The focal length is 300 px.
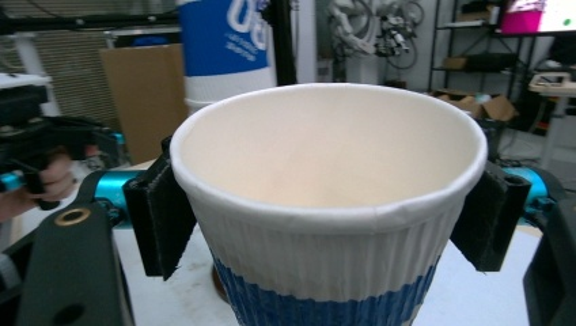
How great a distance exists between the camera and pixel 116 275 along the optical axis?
2.01 inches

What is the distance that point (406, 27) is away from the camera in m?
3.021

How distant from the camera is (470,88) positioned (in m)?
3.069

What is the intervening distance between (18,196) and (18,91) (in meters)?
0.132

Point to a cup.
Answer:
(326,204)

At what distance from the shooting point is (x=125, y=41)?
74.39 inches

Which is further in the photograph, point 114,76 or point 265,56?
point 114,76

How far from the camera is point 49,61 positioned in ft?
6.740

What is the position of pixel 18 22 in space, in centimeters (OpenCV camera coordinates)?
(-88.1, -45.8, 96.1)

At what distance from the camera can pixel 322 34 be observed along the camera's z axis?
324.3 cm

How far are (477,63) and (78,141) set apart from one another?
3165 mm

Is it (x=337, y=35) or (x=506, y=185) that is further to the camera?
(x=337, y=35)

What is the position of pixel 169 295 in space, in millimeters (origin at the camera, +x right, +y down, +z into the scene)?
(-129, 145, 320)

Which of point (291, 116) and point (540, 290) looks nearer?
point (540, 290)

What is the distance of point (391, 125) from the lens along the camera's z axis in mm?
95

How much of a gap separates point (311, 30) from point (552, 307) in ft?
7.962

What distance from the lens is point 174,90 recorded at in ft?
6.313

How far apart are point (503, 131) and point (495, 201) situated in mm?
1973
